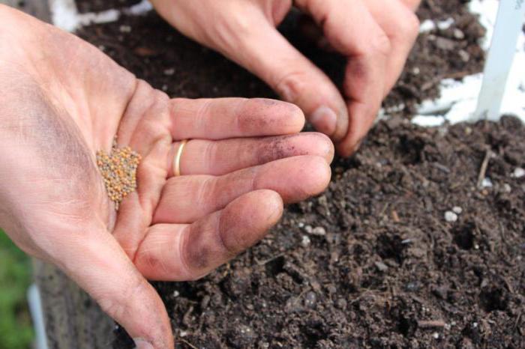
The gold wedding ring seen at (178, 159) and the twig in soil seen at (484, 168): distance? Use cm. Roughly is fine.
16 centimeters or so.

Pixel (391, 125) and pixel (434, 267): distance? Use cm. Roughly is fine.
10 centimeters or so.

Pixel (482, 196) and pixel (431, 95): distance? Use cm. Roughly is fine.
8 centimeters or so.

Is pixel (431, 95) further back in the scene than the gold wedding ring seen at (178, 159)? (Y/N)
Y

